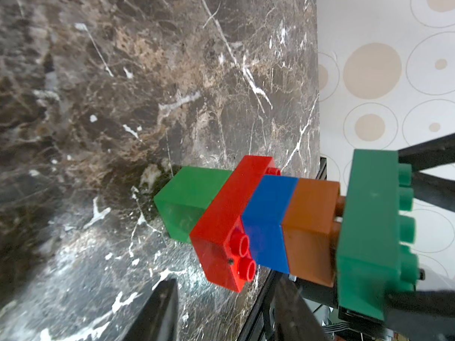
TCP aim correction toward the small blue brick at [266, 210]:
0.8 in right, then 0.5 in up
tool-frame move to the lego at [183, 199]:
0.9 in left, then 0.1 in up, then 2.0 in forward
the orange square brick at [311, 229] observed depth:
4.0 in
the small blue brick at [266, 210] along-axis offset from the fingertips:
1.1 in
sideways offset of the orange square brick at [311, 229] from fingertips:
1.4 in right
